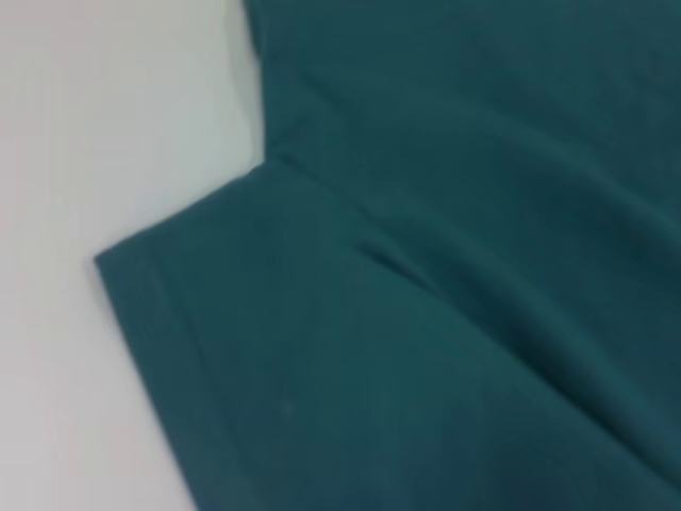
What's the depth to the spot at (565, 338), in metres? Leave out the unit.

0.233

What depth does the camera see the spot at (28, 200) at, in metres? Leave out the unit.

0.254

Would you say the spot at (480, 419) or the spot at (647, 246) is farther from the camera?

spot at (647, 246)

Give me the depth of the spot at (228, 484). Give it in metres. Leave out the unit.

0.208

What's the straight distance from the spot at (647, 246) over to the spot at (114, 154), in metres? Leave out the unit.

0.216

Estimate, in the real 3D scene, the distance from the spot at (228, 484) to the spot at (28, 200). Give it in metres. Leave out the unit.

0.136

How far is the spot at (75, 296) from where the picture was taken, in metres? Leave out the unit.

0.237

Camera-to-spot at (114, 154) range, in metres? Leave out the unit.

0.267

